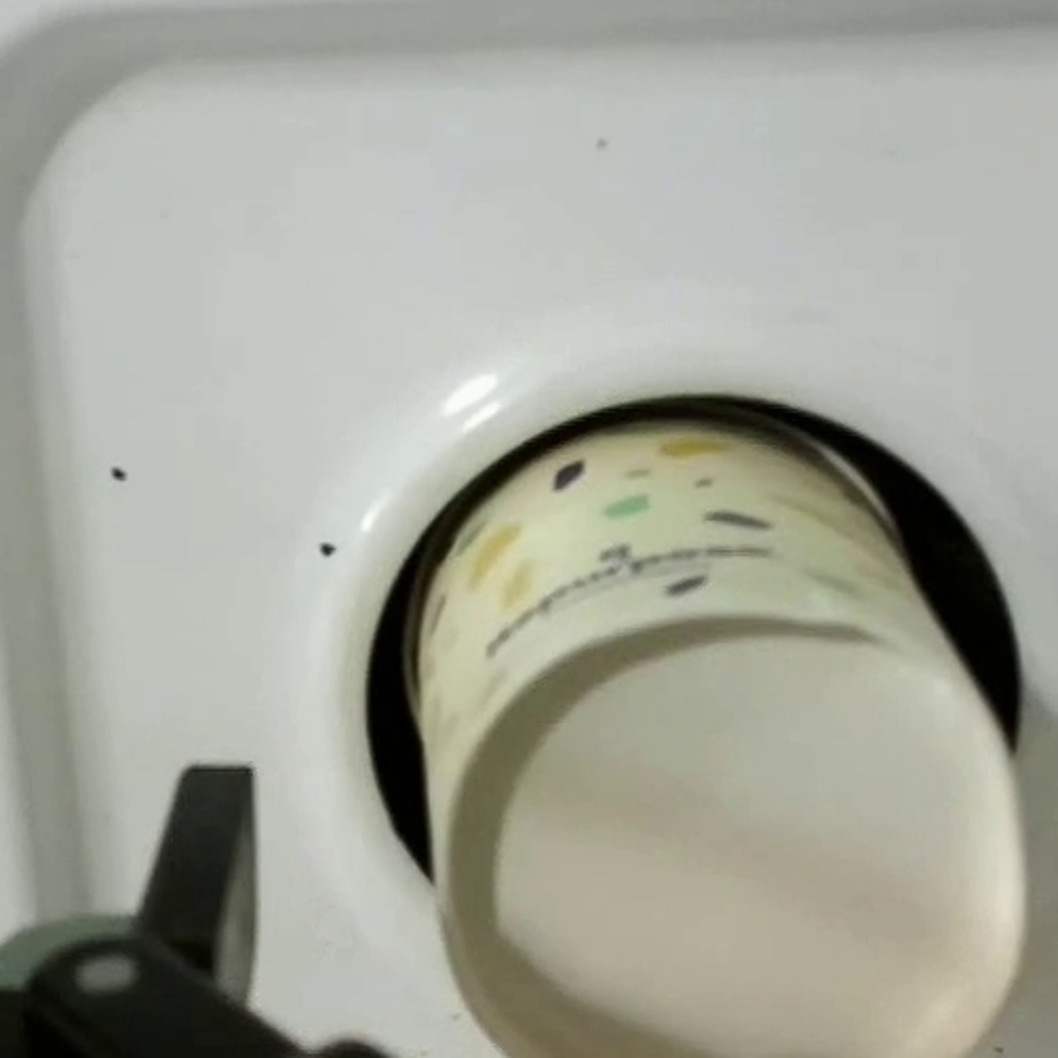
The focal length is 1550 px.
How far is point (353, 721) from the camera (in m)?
0.25
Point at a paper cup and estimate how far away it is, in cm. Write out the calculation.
Pixel: (723, 801)
Opposite edges: (432, 820), (1005, 748)
Apparent span = sqrt((1005 - 432)**2 + (820 - 748)**2) = 578 px
True span ~ 5.7 cm
Distance from the camera = focal length * true span / apparent span = 1550 * 5.7 / 578 = 15.3 cm
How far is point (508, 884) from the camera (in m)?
0.16
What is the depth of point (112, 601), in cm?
24.8
